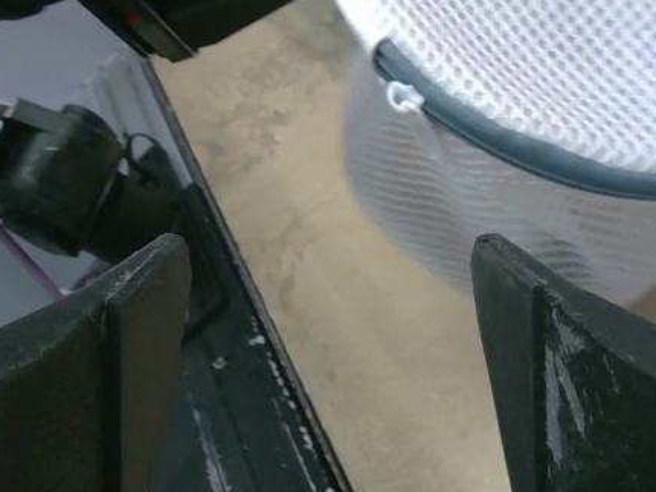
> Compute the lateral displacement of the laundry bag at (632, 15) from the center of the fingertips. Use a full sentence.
Taken left-right from the claw, the laundry bag at (632, 15) is located 7.9 centimeters to the right.
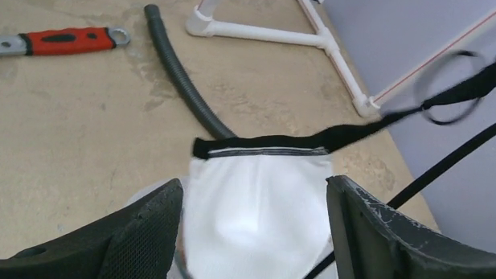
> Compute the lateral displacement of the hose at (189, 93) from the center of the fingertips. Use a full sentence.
Taken left-right from the claw, the hose at (189, 93) is located 12.1 centimeters to the left.
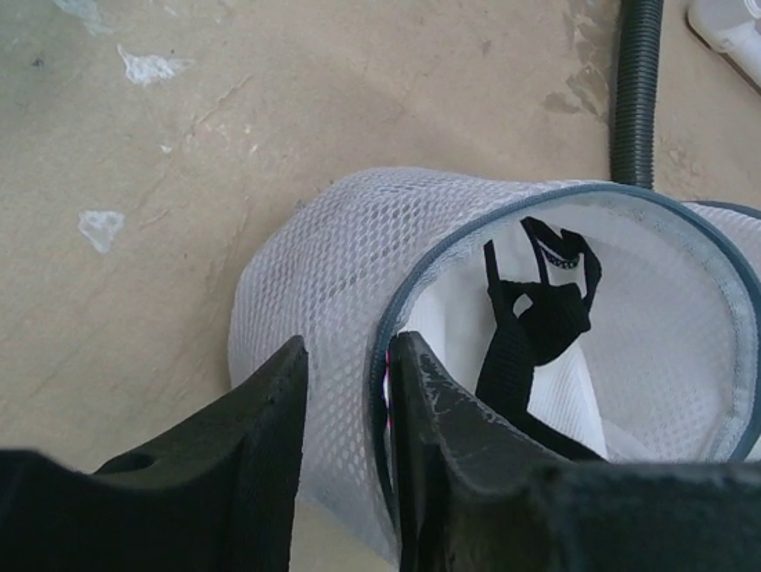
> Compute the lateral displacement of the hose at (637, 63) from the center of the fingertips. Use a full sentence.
Taken left-right from the claw, the hose at (637, 63) is located 17.0 centimeters to the right.
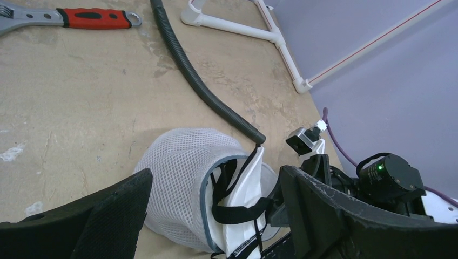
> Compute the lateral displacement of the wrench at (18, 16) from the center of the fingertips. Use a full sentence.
Taken left-right from the claw, the wrench at (18, 16) is located 27.9 centimeters to the left.
